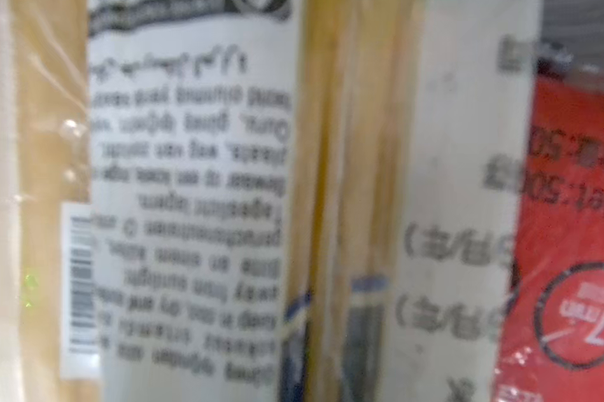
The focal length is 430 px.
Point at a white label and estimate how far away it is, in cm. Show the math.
Pixel: (79, 326)
Opposite edges: (76, 203), (80, 378)
Size in pixels = √((80 - 76)² + (378 - 203)²) = 175 px
Actual size ≈ 3.8 cm
Depth = focal length × actual size / size in pixels = 430 × 3.8 / 175 = 9.3 cm
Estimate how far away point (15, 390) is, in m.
0.098
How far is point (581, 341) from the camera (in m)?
0.090
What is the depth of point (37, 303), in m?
0.093
